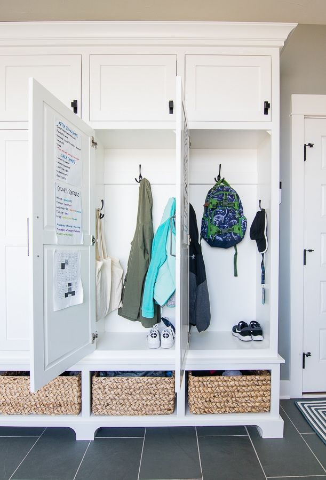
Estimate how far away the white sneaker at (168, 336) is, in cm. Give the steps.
Opposite edges: (167, 327), (167, 349)
Physical span across the line of sight ~ 13.7 cm
Span in pixels = 349 - 327 = 22 px
Focal length ~ 260 px
Distance = focal length * physical span / span in pixels = 260 * 13.7 / 22 = 161.9 cm
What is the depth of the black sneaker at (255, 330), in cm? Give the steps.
Opposite edges: (254, 320), (258, 341)
Physical span across the line of sight ~ 14.1 cm
Span in pixels = sqrt((258 - 254)**2 + (341 - 320)**2) = 21 px
Distance = focal length * physical span / span in pixels = 260 * 14.1 / 21 = 174.6 cm
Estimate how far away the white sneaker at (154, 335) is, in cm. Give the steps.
Opposite edges: (154, 325), (156, 349)
Physical span across the line of sight ~ 15.2 cm
Span in pixels = sqrt((156 - 154)**2 + (349 - 325)**2) = 24 px
Distance = focal length * physical span / span in pixels = 260 * 15.2 / 24 = 164.7 cm
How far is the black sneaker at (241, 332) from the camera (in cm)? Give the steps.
Opposite edges: (242, 321), (242, 341)
Physical span across the line of sight ~ 13.7 cm
Span in pixels = 341 - 321 = 20 px
Distance = focal length * physical span / span in pixels = 260 * 13.7 / 20 = 178.1 cm
